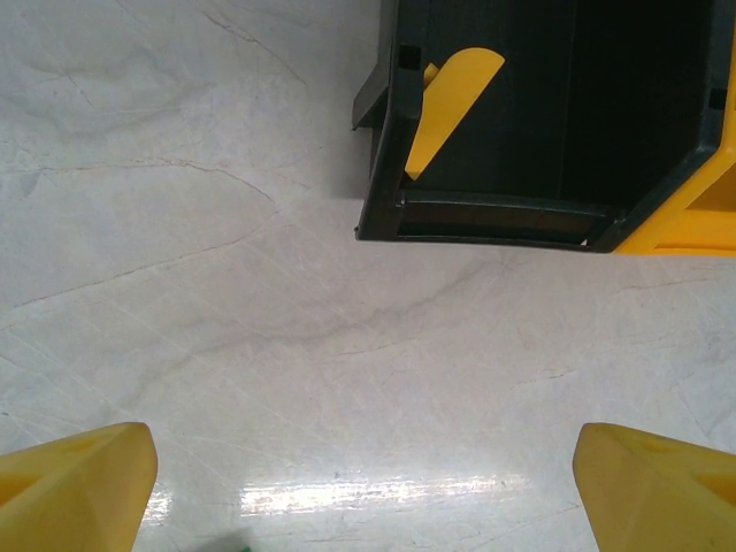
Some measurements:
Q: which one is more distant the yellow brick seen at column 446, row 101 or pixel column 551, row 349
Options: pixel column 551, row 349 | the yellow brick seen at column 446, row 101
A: pixel column 551, row 349
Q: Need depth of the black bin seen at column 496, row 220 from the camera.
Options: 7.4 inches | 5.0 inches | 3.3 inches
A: 7.4 inches
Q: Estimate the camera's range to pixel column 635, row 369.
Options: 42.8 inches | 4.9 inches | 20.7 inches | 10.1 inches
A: 10.1 inches
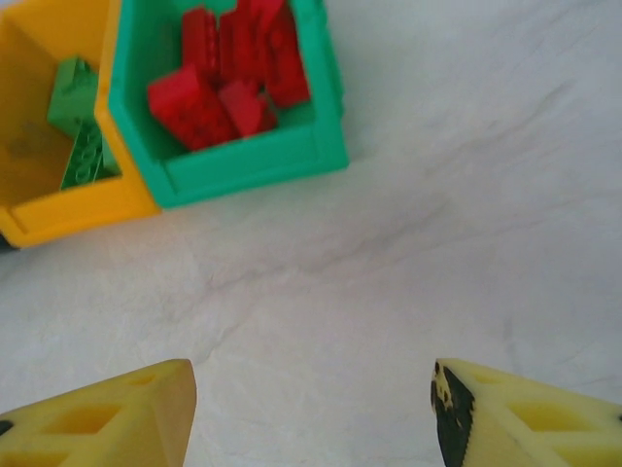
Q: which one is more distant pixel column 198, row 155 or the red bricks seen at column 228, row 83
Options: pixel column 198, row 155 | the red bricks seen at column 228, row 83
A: the red bricks seen at column 228, row 83
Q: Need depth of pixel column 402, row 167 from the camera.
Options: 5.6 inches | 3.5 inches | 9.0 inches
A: 9.0 inches
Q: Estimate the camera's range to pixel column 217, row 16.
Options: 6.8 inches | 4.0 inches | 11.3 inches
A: 11.3 inches
